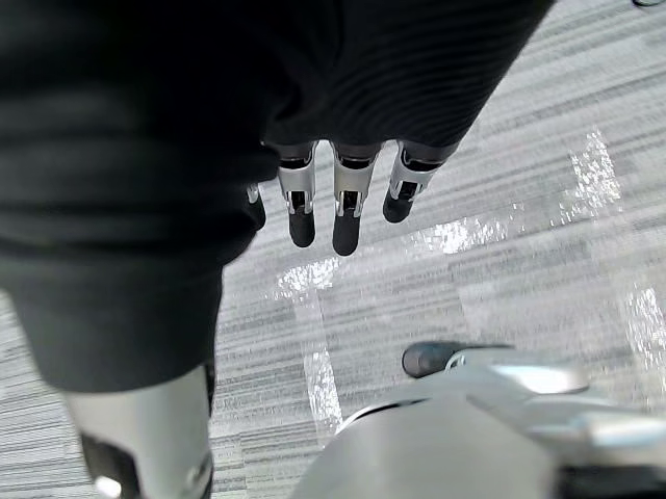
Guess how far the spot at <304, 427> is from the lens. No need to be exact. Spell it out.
Fifty-nine centimetres.
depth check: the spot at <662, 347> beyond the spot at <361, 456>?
Yes.
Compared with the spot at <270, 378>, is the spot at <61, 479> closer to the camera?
No.
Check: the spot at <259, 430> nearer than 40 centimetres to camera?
No.
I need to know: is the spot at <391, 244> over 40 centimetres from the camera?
Yes.
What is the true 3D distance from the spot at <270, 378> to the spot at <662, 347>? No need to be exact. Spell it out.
Sixty-five centimetres.
